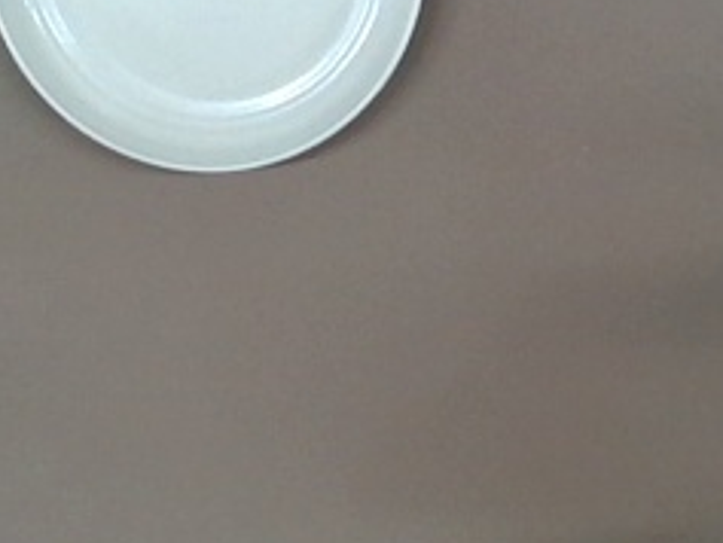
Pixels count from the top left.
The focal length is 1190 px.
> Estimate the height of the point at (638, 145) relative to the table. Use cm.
0.0 cm
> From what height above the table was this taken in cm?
56.3 cm
